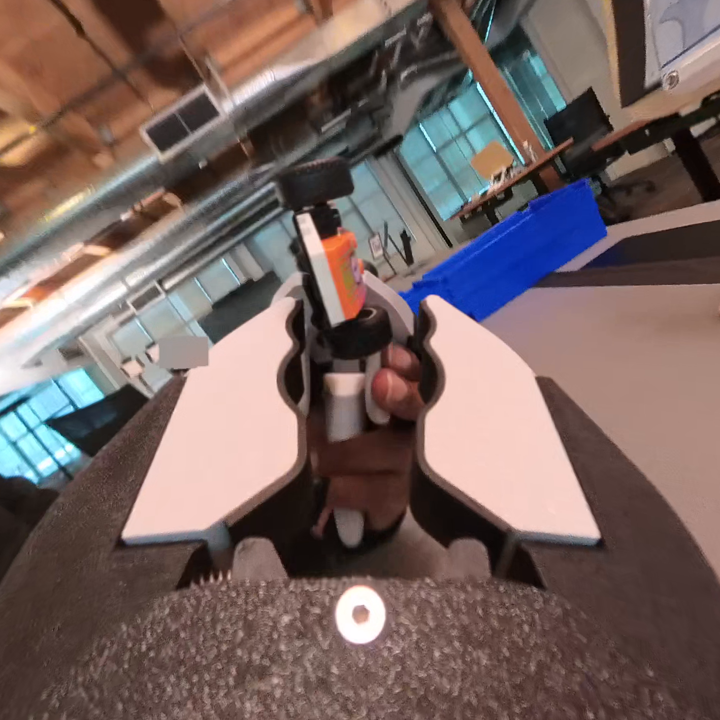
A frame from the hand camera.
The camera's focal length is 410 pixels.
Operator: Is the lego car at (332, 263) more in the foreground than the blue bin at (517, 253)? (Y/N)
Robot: Y
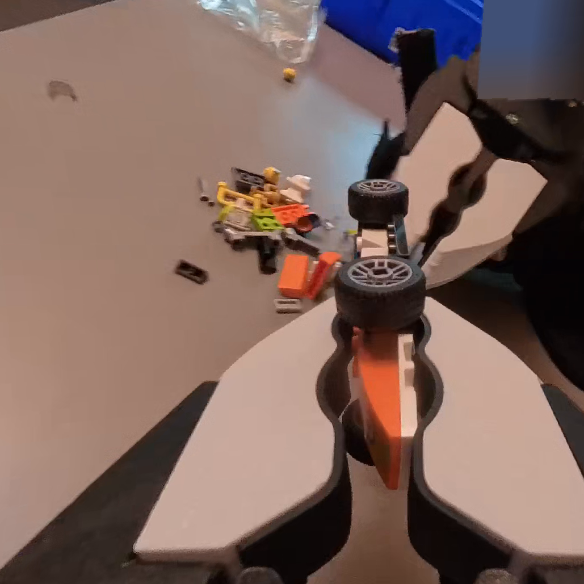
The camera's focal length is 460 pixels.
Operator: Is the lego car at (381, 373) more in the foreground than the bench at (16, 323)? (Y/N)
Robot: Y
